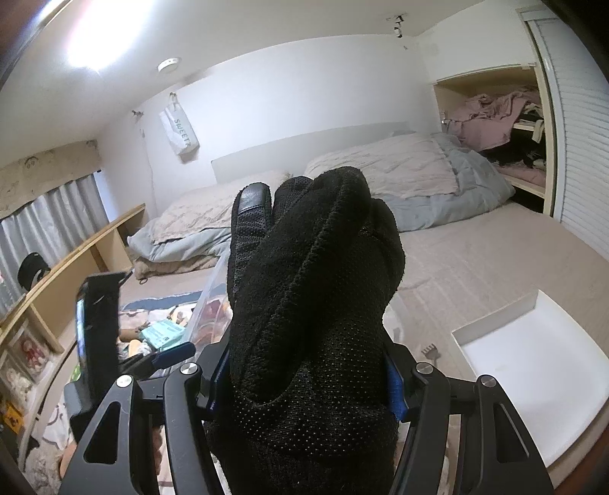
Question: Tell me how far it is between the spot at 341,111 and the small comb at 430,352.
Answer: About 47.9 inches

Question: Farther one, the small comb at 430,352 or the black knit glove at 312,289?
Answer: The small comb

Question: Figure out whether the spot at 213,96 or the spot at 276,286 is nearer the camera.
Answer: The spot at 276,286

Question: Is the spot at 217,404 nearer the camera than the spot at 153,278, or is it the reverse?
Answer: The spot at 217,404

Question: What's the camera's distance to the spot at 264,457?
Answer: About 2.6 inches

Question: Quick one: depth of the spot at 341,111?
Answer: About 42.5 inches

